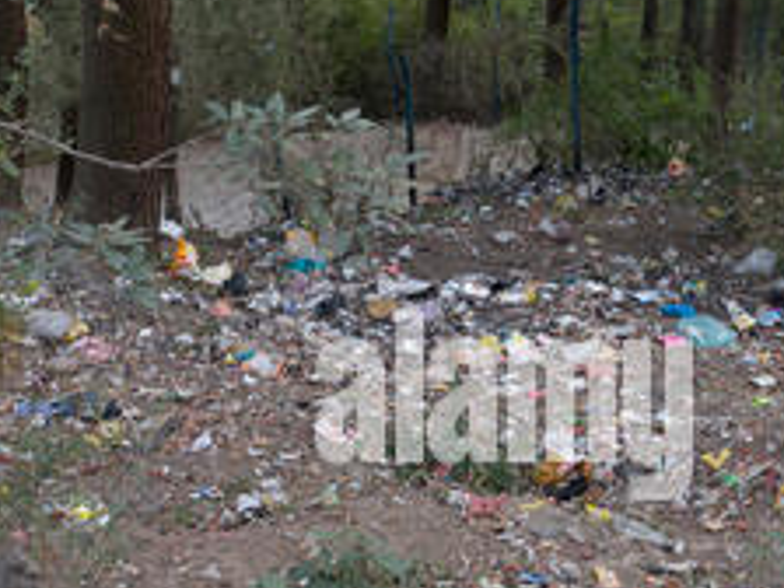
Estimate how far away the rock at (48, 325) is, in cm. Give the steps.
Opposite edges: (26, 324), (75, 324)
Real span ≈ 19.6 cm
Apparent span = 75 - 26 = 49 px
Focal length ≈ 1340 px
Distance from the camera = focal length × real span / apparent span = 1340 × 19.6 / 49 = 536.0 cm
